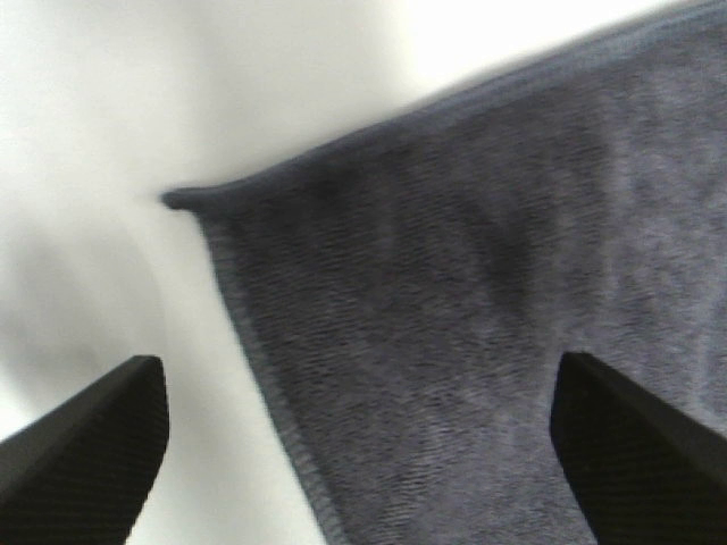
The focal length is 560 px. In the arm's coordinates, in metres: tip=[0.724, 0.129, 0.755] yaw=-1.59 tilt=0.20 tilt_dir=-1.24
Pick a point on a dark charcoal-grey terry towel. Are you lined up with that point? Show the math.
Dark charcoal-grey terry towel: pixel (412, 271)
Where the gripper would land: (342, 345)
Error right in the image ≈ 0.019 m
Error up in the image ≈ 0.018 m
Image right, in the arm's axes = (cos(yaw), sin(yaw)) = (cos(-1.59), sin(-1.59)) = (-0.019, -1.000)
Image up, in the arm's axes = (-sin(yaw), cos(yaw)) = (1.000, -0.019)
Move = error right × image right + error up × image up = 0.019 × (-0.019, -1.000) + 0.018 × (1.000, -0.019) = (0.018, -0.019) m
Target = tip + move = (0.724, 0.129) + (0.018, -0.019) = (0.742, 0.110) m
Length of the move = √(0.018² + (-0.019)²) = 0.026 m
Lined up (within 0.02 m)? 0.026 ≥ 0.02, so no
